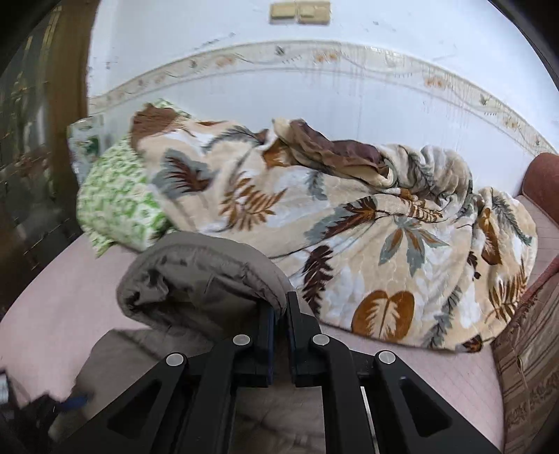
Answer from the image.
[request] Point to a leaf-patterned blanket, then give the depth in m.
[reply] (349,224), 0.347 meters
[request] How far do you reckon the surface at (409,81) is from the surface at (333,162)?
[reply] My estimate is 0.346 meters.
